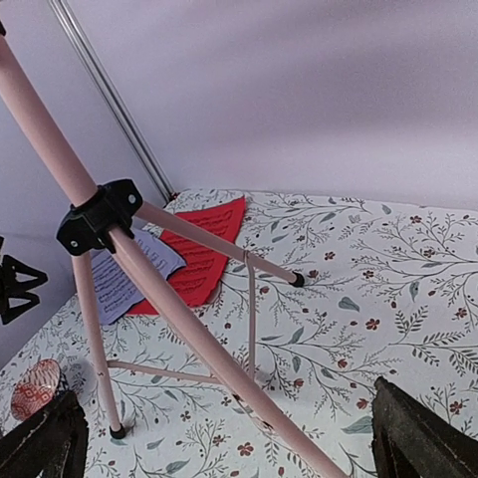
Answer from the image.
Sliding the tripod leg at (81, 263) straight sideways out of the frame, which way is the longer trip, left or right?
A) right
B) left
A)
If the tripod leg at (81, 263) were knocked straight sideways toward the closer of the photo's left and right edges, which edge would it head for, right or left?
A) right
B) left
B)
